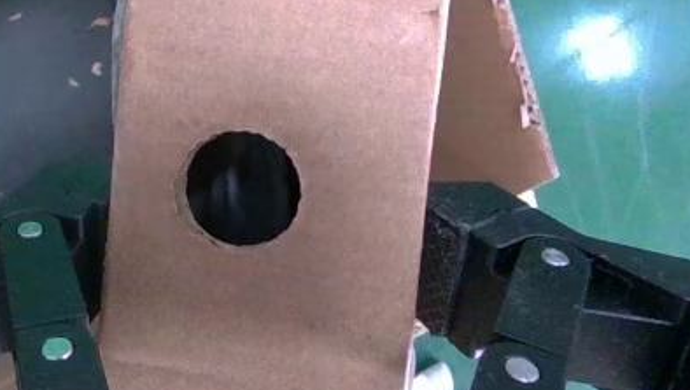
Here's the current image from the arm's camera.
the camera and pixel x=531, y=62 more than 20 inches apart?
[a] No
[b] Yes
b
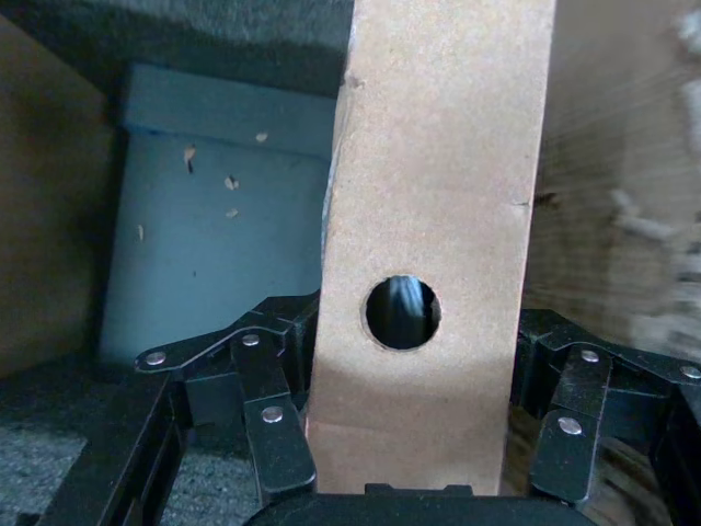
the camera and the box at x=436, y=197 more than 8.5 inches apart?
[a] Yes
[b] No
b
